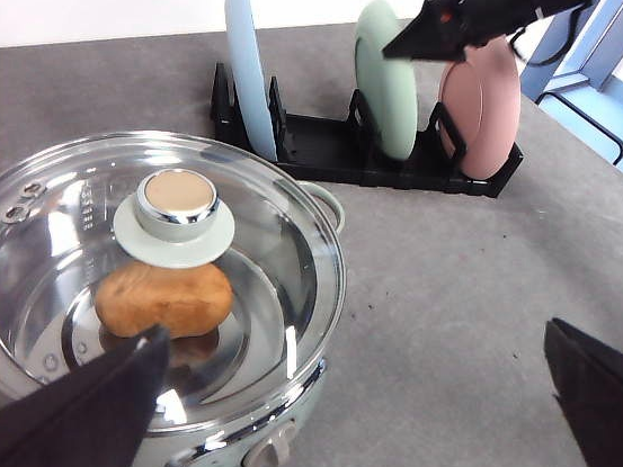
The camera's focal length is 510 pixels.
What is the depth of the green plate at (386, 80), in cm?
59.3
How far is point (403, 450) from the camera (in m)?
0.44
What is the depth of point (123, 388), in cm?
9.0
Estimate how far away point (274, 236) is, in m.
0.44
